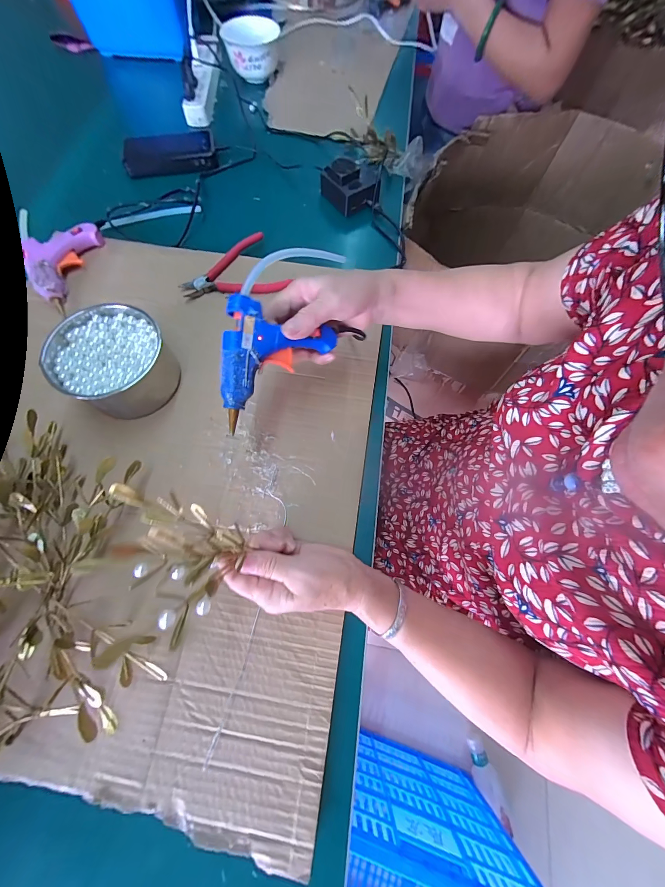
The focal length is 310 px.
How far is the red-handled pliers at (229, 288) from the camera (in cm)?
44.0
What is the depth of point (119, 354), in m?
0.33
